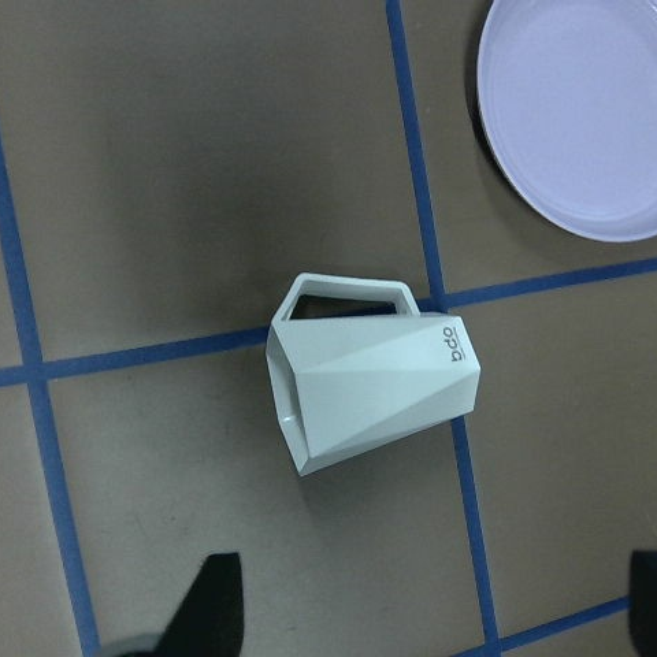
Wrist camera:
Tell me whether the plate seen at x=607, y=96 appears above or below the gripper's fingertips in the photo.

Above.

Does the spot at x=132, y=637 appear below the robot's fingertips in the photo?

Yes.

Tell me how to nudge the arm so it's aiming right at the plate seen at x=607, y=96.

Right 13.9 centimetres, then up 19.0 centimetres.

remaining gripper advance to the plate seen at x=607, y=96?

30.0 centimetres.

